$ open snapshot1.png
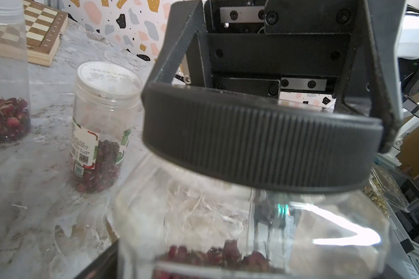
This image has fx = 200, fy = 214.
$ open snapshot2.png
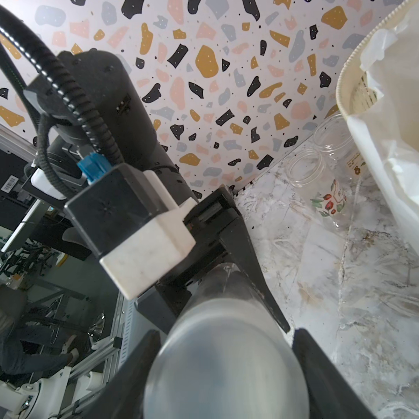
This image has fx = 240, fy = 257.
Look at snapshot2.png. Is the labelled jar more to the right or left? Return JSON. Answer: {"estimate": "right"}
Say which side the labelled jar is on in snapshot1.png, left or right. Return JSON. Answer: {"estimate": "left"}
